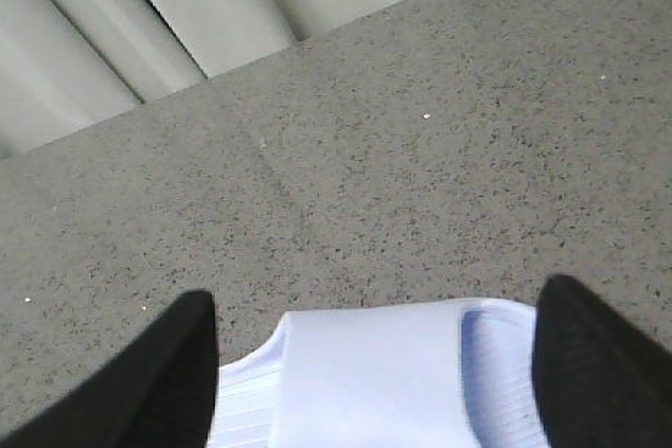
**from the fingertips, is the slipper seen at x=374, y=402 under 3.1 inches away**
No

